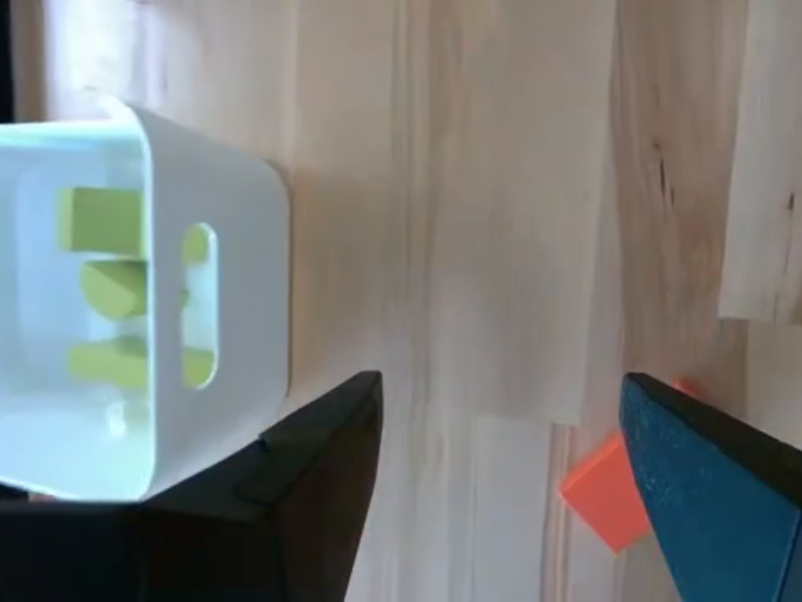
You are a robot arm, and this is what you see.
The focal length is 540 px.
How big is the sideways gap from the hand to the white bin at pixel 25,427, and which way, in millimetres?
214 mm to the left

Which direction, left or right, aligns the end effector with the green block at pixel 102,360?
left

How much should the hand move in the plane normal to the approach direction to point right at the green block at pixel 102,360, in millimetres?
176 mm to the left, then 53 mm down

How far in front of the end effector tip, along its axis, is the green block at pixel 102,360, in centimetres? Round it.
approximately 13 cm

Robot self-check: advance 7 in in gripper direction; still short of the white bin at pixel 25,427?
no

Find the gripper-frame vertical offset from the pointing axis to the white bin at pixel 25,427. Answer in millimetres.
84 mm down

